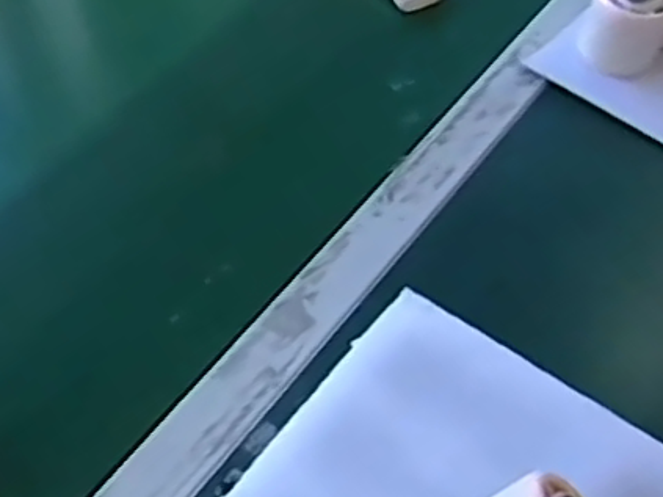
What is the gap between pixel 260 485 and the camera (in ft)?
1.479

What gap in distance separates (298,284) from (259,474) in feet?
0.451

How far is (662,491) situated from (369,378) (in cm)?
15.3

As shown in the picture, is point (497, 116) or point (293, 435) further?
point (497, 116)

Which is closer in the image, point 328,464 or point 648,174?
point 328,464

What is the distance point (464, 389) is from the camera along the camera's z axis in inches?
19.39

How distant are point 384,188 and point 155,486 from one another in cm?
25.3

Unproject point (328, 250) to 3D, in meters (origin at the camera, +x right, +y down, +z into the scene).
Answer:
(-0.002, 0.001, 0.572)

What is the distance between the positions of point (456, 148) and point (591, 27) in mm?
136

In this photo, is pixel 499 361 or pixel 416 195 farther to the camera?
pixel 416 195

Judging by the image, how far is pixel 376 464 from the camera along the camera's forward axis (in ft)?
1.525

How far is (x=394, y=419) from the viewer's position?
18.96 inches

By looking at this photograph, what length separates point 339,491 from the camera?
45.4 cm

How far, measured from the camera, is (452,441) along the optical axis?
47.6 centimetres

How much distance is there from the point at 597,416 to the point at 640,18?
1.008 ft

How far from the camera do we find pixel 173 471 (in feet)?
1.579

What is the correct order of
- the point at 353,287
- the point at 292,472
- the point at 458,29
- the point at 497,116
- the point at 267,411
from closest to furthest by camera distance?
the point at 292,472 < the point at 267,411 < the point at 353,287 < the point at 497,116 < the point at 458,29

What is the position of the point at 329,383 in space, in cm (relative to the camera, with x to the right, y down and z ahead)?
(-0.1, 7.4, 49.1)

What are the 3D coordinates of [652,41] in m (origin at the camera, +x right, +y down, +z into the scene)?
(0.233, -0.152, 0.669)

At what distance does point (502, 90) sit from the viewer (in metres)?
0.666

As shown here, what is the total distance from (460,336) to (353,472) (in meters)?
0.101

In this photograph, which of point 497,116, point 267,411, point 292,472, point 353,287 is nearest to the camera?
point 292,472

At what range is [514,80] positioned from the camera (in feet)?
2.205
